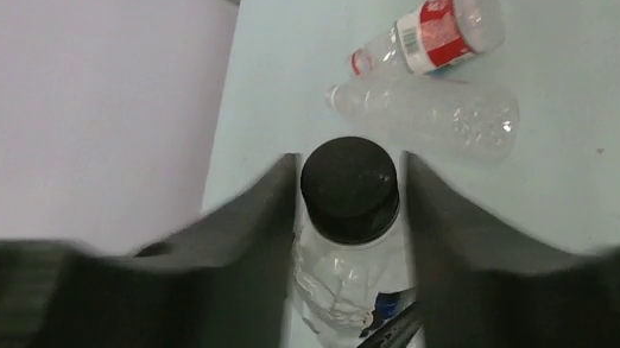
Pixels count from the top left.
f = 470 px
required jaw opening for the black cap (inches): 1
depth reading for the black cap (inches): 5
